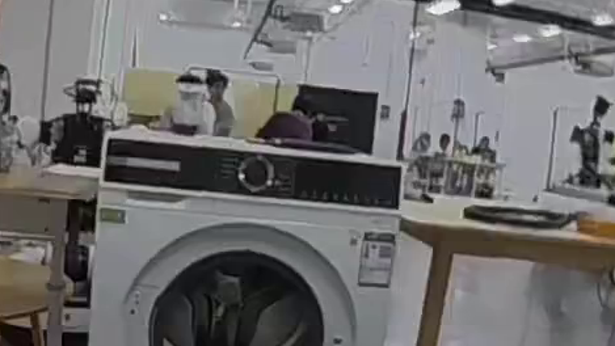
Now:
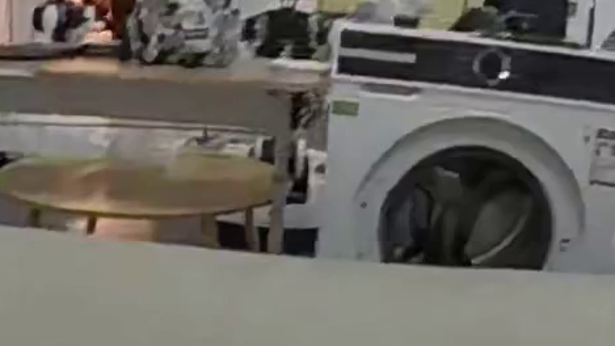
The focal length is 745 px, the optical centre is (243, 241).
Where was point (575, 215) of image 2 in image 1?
[345, 317]
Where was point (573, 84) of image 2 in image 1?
[340, 189]
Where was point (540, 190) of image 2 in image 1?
[311, 293]
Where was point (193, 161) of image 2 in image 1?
out of view
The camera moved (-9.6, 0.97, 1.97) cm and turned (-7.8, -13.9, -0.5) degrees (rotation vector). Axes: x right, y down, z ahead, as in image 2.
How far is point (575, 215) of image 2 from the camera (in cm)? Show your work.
Match in image 1: (345, 317)
Lens distortion: too large to triangulate
Depth ≈ 135.9 cm
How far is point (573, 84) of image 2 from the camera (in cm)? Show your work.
Match in image 1: (340, 189)
Lens distortion: too large to triangulate
Depth ≈ 128.2 cm
